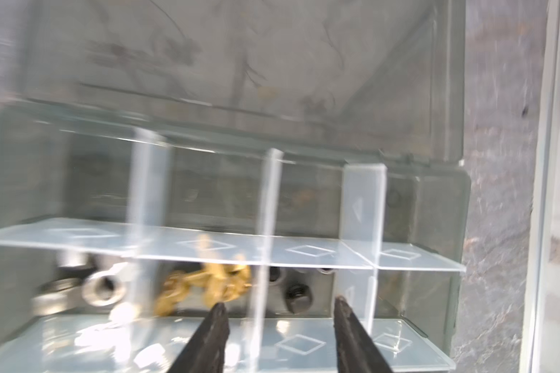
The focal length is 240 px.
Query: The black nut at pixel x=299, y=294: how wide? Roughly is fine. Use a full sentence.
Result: The width across the black nut at pixel x=299, y=294 works out to 1 inch.
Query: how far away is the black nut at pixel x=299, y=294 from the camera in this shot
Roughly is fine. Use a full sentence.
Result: The distance from the camera to the black nut at pixel x=299, y=294 is 8 inches.
